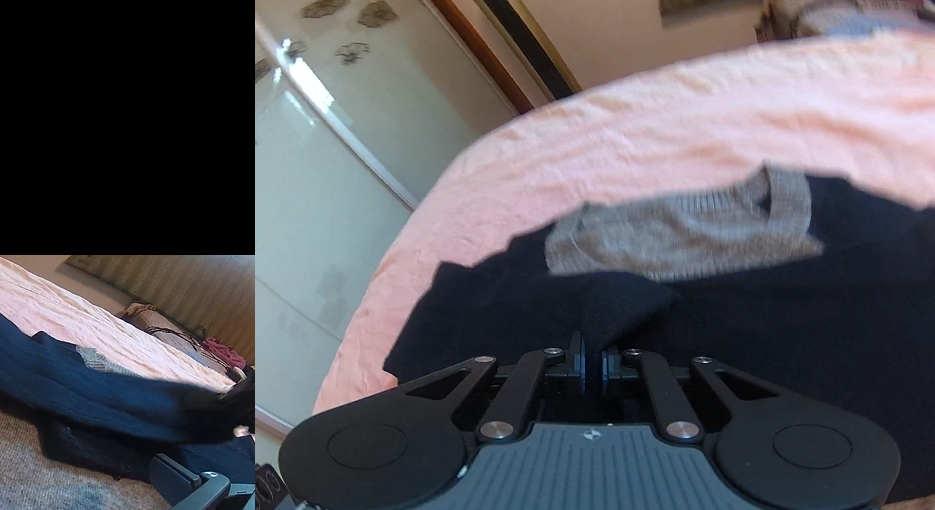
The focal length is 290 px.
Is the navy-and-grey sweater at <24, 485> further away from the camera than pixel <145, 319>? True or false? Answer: false
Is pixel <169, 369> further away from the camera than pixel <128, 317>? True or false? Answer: false
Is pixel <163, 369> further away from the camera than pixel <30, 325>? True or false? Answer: true
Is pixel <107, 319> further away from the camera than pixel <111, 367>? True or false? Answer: true
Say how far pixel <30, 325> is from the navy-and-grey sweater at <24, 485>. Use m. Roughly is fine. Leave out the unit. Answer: 0.24
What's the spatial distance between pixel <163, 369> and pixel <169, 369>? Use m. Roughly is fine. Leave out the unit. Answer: 0.02
